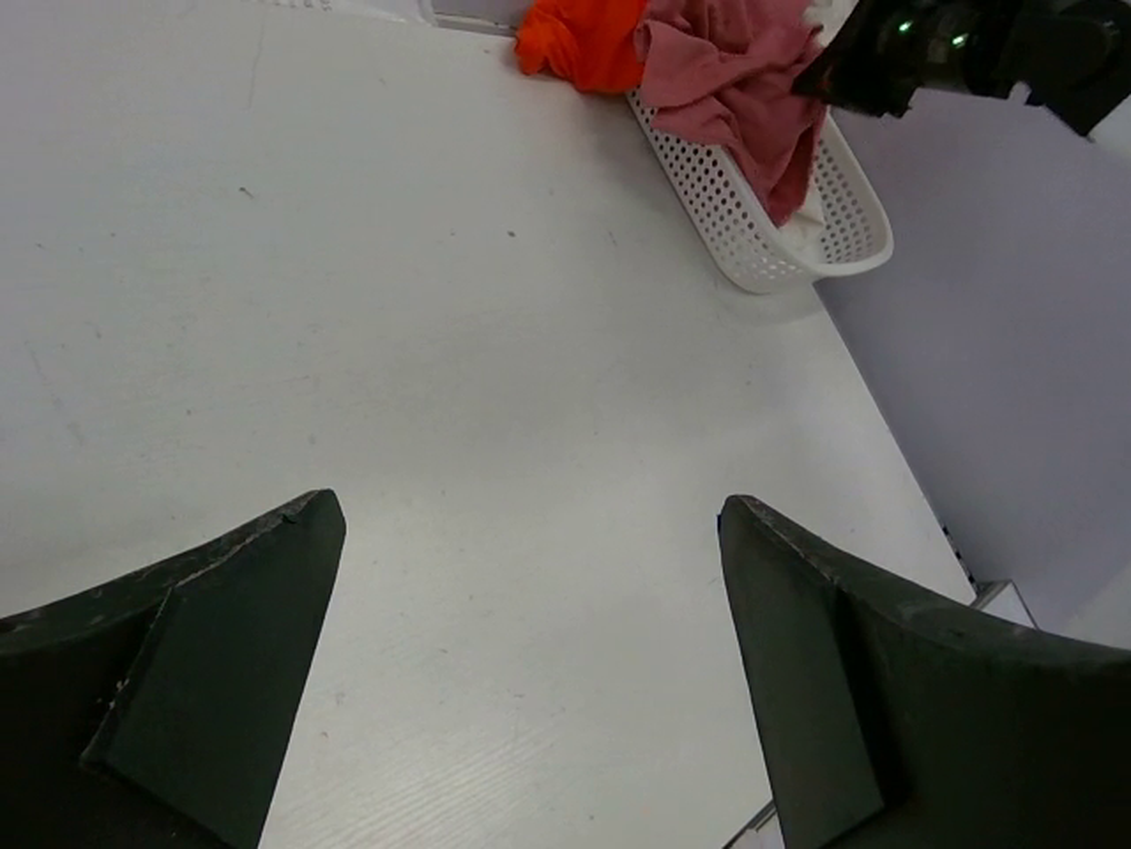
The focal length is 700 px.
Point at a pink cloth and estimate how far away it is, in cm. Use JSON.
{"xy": [725, 61], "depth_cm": 62.0}
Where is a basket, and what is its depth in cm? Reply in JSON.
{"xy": [751, 252], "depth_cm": 65.9}
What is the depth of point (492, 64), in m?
0.646
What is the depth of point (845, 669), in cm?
8.6
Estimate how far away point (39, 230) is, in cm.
38.6
